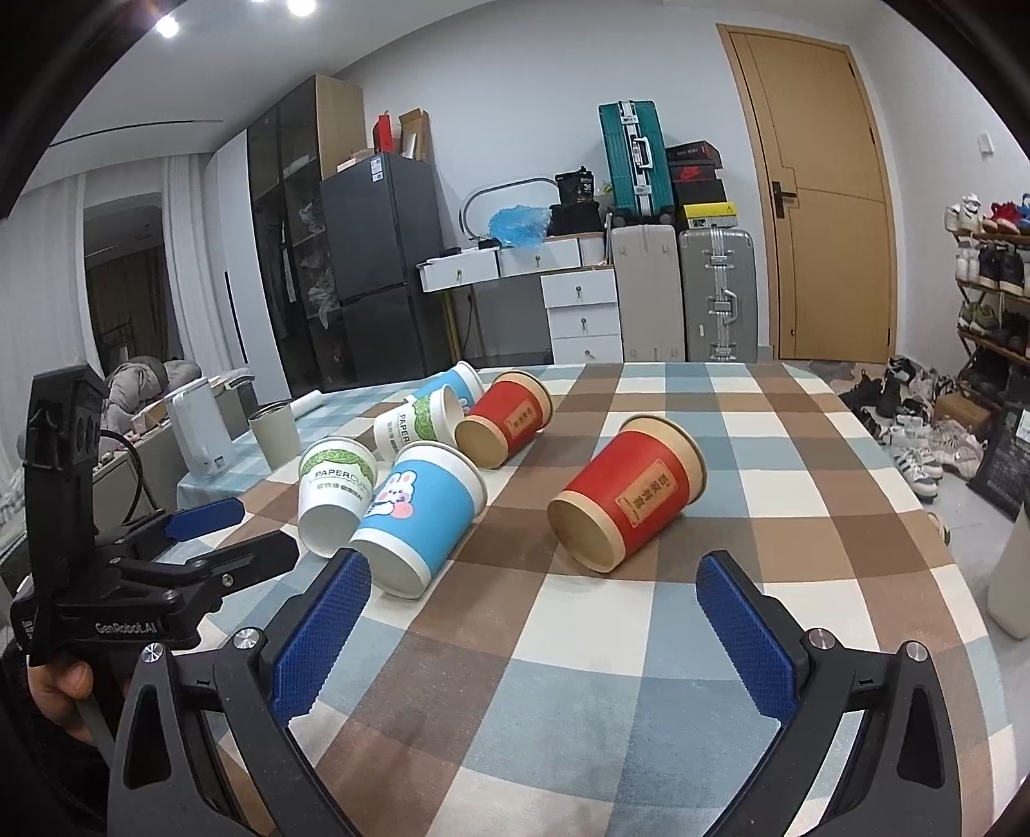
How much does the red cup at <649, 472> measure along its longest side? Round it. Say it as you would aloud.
ten centimetres
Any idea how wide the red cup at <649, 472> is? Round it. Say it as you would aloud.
six centimetres
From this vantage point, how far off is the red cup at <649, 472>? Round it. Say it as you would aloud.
twenty-two centimetres
